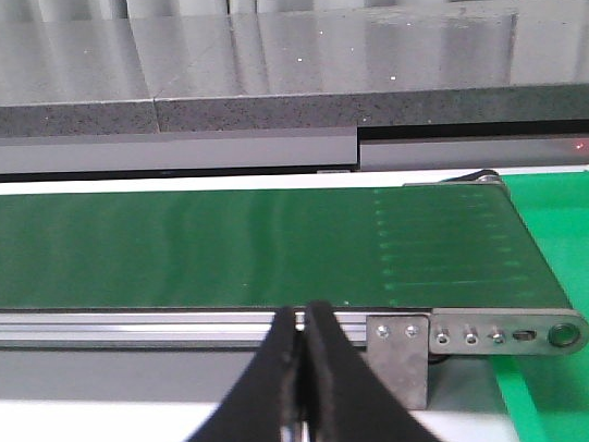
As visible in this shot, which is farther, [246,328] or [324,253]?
[324,253]

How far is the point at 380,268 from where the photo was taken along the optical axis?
32.5 cm

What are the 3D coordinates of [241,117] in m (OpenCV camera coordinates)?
(-0.058, -0.113, 0.578)

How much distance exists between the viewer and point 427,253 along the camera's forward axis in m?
0.337

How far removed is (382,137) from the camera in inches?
23.85

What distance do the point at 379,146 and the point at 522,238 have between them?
28.4 cm

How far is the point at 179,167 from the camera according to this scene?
2.052ft

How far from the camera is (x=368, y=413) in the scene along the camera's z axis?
7.4 centimetres

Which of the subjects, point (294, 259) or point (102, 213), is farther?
point (102, 213)

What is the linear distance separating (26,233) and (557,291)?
35.0cm

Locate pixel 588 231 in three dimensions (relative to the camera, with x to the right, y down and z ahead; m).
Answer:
(0.255, 0.009, 0.469)

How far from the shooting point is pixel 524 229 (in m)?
0.355

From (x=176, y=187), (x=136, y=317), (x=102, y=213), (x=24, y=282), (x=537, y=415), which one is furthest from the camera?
(x=176, y=187)

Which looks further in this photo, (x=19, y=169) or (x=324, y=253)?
(x=19, y=169)

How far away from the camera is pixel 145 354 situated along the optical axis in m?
0.375

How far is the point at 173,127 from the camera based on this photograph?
0.588 m

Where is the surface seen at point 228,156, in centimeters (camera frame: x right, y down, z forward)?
(-7.7, -7.5, 61.7)

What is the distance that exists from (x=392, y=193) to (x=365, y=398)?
0.342m

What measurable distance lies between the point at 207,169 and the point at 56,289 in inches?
12.62

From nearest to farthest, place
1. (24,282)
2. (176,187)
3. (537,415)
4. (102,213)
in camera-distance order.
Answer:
(537,415) < (24,282) < (102,213) < (176,187)

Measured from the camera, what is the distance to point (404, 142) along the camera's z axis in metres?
0.603

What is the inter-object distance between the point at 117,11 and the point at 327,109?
0.760 meters

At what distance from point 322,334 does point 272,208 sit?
304mm
